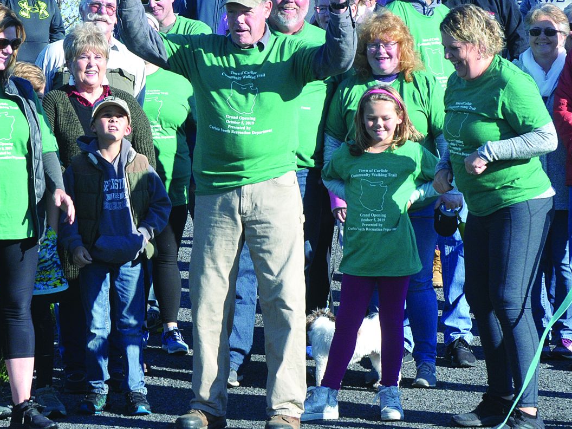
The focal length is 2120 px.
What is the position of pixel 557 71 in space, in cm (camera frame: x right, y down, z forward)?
(176, -92, 1376)

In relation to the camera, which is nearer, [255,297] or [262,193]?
[262,193]

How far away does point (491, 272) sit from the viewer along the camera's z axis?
10119mm

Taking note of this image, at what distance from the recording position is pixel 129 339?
446 inches

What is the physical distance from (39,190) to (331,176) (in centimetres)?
182

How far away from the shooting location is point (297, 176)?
12.6 m

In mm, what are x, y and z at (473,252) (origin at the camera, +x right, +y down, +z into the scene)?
(918, 187, 10430)

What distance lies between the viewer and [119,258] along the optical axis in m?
11.1

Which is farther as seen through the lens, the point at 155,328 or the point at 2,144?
the point at 155,328

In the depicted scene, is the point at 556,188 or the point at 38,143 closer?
the point at 38,143

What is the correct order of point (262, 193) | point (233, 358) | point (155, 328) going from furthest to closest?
point (155, 328) → point (233, 358) → point (262, 193)

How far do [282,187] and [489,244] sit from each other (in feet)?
3.38

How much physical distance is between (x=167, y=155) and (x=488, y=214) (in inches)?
123

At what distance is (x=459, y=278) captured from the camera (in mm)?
13254

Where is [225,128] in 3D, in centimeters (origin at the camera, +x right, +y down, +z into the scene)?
(-29, -41, 1003)

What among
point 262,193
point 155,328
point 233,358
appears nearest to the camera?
point 262,193

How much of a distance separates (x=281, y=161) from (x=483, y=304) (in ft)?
3.97

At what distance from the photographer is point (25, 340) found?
10.4 meters

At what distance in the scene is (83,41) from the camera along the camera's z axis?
11.7 meters

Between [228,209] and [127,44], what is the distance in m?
0.95

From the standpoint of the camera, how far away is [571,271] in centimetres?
1299

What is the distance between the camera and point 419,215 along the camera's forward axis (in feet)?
39.0

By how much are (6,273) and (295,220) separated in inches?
56.3
